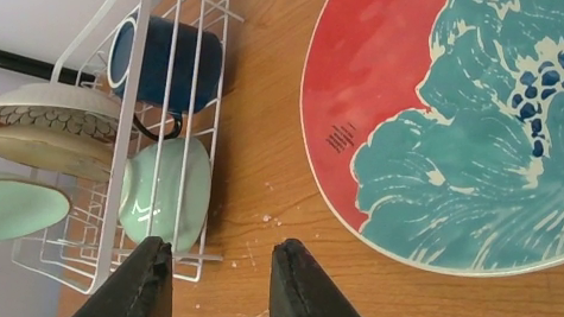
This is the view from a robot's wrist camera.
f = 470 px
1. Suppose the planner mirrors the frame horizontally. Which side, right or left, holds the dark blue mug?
right
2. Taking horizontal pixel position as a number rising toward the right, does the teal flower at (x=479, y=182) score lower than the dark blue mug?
no
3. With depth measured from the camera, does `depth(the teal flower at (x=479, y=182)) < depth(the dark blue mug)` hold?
yes
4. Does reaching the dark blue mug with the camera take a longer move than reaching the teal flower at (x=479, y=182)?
yes
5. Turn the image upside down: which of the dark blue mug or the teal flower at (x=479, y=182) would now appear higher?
the teal flower
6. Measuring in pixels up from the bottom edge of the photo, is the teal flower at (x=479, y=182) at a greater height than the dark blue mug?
no
